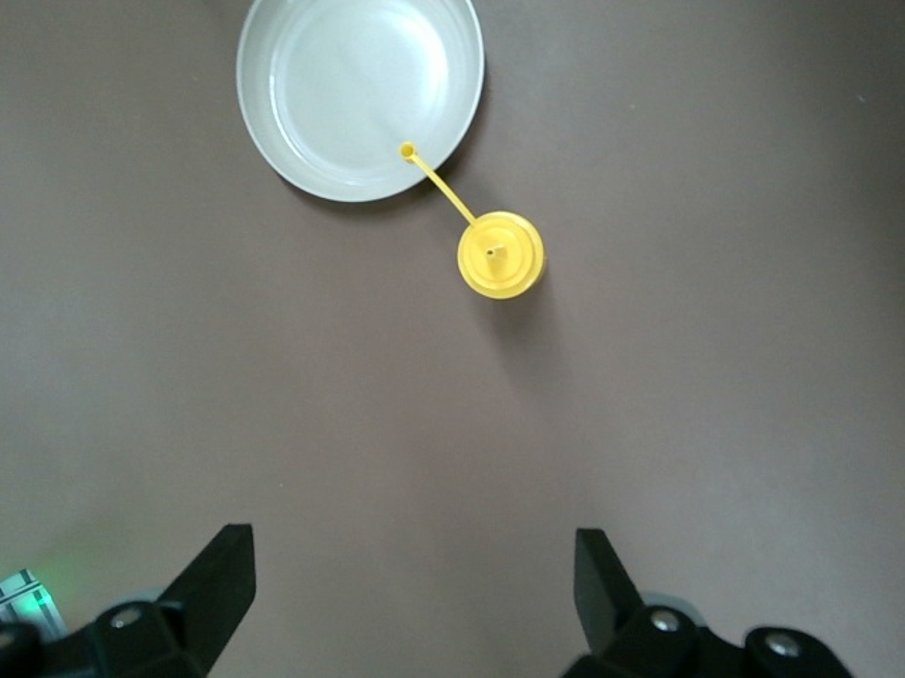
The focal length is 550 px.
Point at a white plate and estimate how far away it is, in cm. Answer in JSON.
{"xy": [344, 81], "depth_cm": 44.1}
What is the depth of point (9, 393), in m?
0.538
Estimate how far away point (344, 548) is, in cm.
49.1
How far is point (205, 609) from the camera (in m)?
0.120
